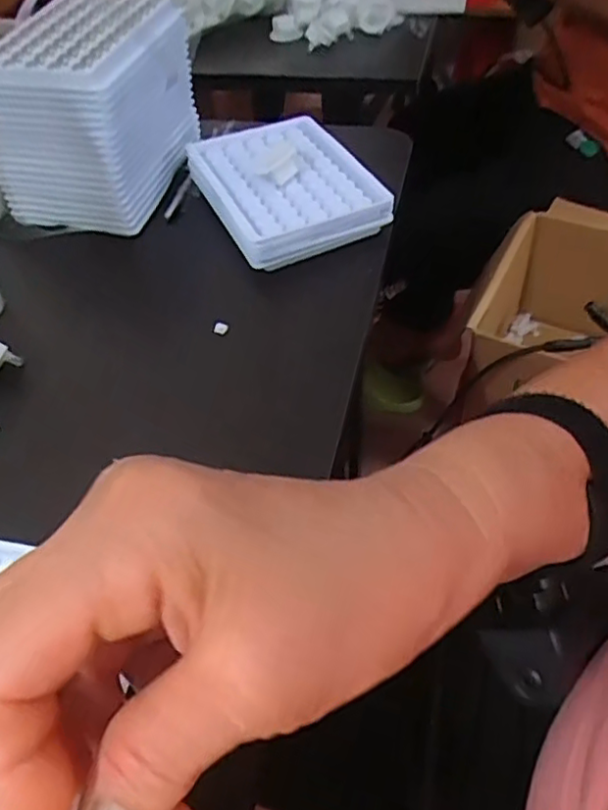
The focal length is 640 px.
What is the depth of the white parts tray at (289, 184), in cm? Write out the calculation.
Endpoints: (186, 149), (392, 220)
Actual size: about 14.3 cm
Size in pixels = sqrt((392 - 186)^2 + (220 - 149)^2) = 218 px
Depth = focal length * actual size / size in pixels = 640 * 14.3 / 218 = 42.0 cm
